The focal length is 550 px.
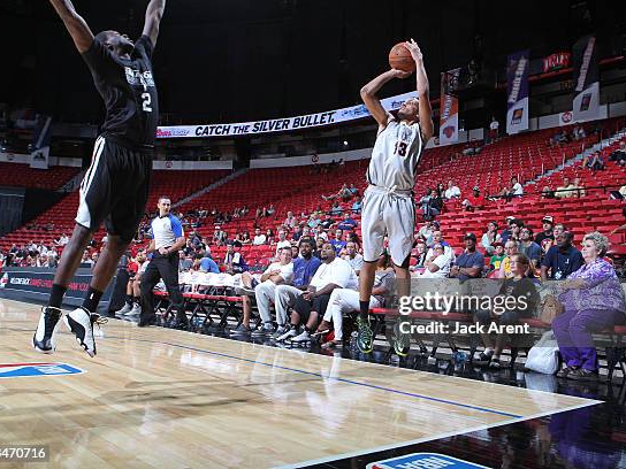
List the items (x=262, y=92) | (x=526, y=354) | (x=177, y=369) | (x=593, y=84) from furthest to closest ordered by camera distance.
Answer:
(x=262, y=92) → (x=593, y=84) → (x=526, y=354) → (x=177, y=369)

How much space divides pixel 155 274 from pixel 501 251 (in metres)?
4.57

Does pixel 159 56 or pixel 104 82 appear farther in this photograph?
pixel 159 56

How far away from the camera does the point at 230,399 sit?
2799 mm

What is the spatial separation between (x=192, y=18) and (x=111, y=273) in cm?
2461

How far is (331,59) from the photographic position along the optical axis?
76.3ft

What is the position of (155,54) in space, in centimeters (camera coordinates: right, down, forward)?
(-731, -839, 2557)

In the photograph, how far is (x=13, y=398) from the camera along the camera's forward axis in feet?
8.43

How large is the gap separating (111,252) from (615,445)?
273cm

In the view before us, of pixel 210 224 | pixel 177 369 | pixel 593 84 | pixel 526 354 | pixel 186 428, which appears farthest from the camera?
pixel 210 224

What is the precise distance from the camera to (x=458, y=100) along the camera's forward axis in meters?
20.4

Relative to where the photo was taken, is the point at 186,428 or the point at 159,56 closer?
the point at 186,428

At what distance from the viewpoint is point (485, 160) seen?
17596 millimetres

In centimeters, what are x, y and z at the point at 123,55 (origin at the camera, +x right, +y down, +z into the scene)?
(-108, -102, 312)

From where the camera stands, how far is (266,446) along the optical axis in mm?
1951

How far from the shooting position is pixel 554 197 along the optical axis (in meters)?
11.0

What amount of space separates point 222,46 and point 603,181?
1938 centimetres

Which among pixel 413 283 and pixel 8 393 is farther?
pixel 413 283

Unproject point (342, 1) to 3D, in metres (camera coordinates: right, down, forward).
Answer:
(1.22, -9.65, 22.61)

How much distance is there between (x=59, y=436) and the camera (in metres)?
1.97

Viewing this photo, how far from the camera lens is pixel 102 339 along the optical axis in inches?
209

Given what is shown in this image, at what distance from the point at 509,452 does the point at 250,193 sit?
22.2m

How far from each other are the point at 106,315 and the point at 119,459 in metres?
7.49
